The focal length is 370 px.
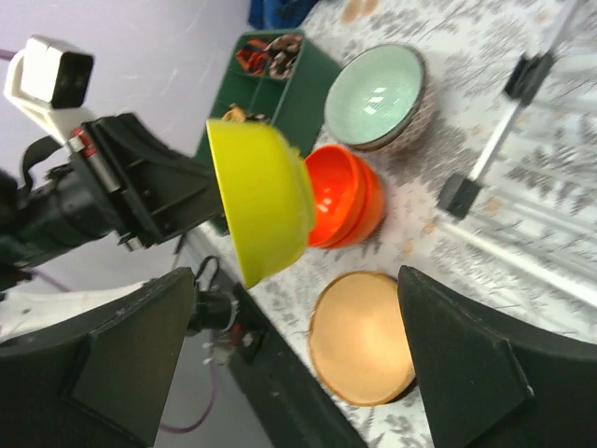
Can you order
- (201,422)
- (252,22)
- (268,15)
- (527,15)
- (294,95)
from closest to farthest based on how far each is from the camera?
(527,15)
(294,95)
(201,422)
(268,15)
(252,22)

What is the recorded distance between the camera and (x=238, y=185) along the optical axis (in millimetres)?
191

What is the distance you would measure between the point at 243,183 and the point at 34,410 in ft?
0.47

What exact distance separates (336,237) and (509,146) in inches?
6.99

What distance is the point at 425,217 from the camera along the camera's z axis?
377 mm

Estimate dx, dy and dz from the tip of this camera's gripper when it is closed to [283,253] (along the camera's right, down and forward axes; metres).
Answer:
(-0.008, -0.004, 0.067)

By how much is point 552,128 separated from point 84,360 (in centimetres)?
35.8

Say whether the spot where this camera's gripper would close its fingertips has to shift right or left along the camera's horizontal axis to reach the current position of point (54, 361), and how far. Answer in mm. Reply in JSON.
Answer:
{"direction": "left", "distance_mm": 42}

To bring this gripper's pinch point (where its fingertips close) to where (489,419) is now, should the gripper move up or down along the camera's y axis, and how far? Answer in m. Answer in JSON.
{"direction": "down", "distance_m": 0.022}

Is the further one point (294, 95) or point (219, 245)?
point (219, 245)

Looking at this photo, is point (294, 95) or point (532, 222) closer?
point (532, 222)

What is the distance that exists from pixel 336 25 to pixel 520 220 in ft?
1.39

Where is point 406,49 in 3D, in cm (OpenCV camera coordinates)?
(10.5, -17.4, 35.6)

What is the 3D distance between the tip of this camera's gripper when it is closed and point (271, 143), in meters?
0.09

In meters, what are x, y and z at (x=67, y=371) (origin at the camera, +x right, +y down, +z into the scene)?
(-0.044, 0.027, 0.068)

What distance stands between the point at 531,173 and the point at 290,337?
34.5cm

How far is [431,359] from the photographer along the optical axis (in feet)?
0.36

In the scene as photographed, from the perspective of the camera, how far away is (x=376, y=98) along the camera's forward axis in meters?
0.39

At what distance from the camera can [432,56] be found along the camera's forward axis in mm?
412

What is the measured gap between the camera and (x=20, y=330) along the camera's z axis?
1.534 feet

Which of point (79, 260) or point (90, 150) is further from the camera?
point (79, 260)

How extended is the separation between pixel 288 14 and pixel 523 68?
49.2 centimetres

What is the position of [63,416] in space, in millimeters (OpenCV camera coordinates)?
(-44, 35, 68)

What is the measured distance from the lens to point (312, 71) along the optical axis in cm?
48.9

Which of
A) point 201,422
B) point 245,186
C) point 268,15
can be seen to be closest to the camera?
point 245,186

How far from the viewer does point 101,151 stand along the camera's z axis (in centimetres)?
25.3

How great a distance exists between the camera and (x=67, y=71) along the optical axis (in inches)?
9.77
